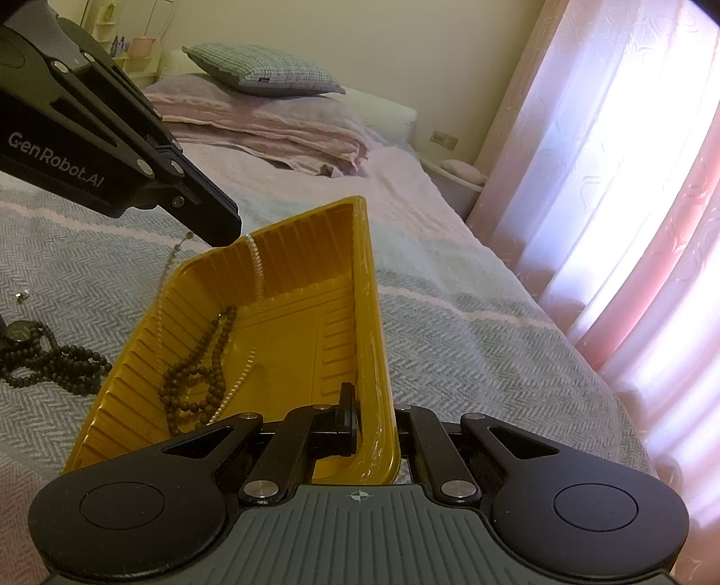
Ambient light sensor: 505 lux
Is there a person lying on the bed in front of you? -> No, nobody is lying on the bed.
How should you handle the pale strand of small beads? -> Grip it gently, without tugging.
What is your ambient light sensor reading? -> 505 lux
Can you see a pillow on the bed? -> Yes, there is a pillow near the head of the bed.
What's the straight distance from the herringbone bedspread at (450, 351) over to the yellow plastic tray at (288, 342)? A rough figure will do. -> 188 mm.
